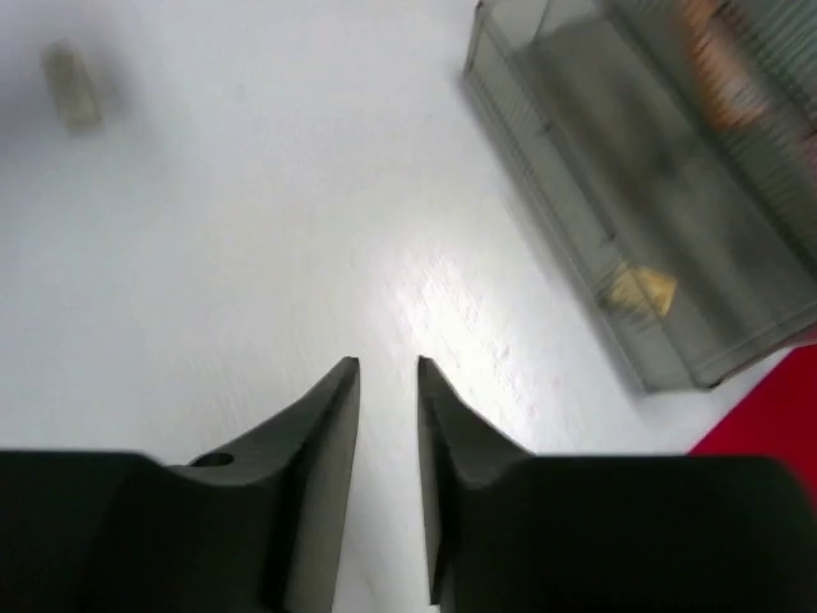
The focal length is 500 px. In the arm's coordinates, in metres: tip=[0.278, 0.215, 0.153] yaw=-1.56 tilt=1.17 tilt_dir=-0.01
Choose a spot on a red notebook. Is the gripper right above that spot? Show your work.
Red notebook: at (772, 424)
Spot straight below the gripper: (383, 410)
Gap right in the image: about 0.222 m
Gap up in the image: about -0.005 m
Image right, in the arm's axes = (cos(yaw), sin(yaw)) = (cos(-1.56), sin(-1.56)) = (0.011, -1.000)
Image up, in the arm's axes = (-sin(yaw), cos(yaw)) = (1.000, 0.011)
Move = gap right * image right + gap up * image up = 0.222 * (0.011, -1.000) + (-0.005) * (1.000, 0.011) = (-0.003, -0.222) m
Target = tip + move = (0.278, 0.215) + (-0.003, -0.222) = (0.275, -0.007) m
Length of the move = sqrt((-0.003)^2 + (-0.222)^2) = 0.222 m
Lined up (within 0.02 m)? 0.222 >= 0.02, so no
